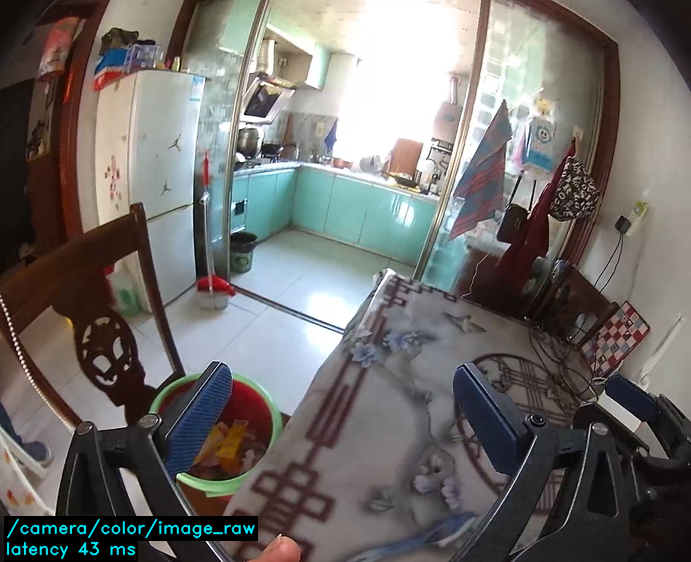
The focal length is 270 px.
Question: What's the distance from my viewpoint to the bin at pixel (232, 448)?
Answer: The camera is 47 centimeters from the bin at pixel (232, 448).

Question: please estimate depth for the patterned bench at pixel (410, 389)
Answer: That's 45 centimeters.

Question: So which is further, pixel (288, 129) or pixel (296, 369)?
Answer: That would be pixel (288, 129).

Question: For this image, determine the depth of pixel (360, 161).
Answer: The depth is 292 centimeters.

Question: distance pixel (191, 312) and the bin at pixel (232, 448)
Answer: Around 130 centimeters, point to point.

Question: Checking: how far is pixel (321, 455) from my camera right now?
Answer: 31 centimeters.

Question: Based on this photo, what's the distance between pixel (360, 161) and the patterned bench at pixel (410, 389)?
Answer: That's roughly 297 centimeters.

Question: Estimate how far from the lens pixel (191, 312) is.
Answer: The camera is 153 centimeters from pixel (191, 312).

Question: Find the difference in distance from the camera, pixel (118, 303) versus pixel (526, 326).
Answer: My estimate is 55 centimeters.

